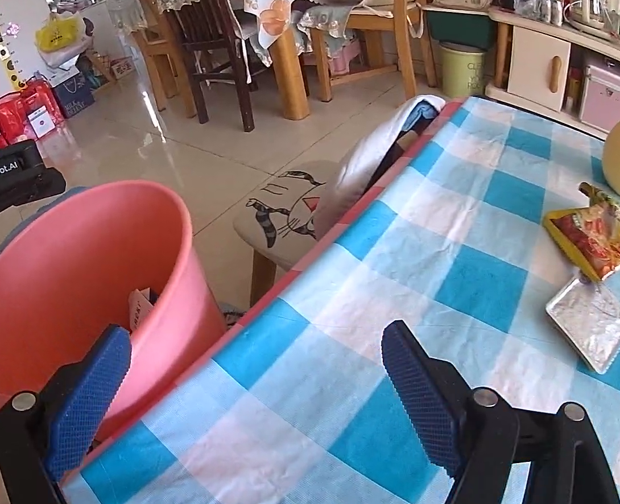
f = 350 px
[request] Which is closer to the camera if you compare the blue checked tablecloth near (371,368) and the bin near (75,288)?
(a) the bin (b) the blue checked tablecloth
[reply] b
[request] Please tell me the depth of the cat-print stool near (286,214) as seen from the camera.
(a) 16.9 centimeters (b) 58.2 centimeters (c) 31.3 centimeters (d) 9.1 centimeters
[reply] b
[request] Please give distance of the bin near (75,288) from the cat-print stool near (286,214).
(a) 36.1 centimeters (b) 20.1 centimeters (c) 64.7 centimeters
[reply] a
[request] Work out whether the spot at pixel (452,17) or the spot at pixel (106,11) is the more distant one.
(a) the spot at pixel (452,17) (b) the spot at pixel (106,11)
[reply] b
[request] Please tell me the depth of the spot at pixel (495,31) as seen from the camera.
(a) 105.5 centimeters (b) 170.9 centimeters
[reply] a
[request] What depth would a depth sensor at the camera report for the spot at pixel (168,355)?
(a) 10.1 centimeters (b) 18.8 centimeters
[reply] b
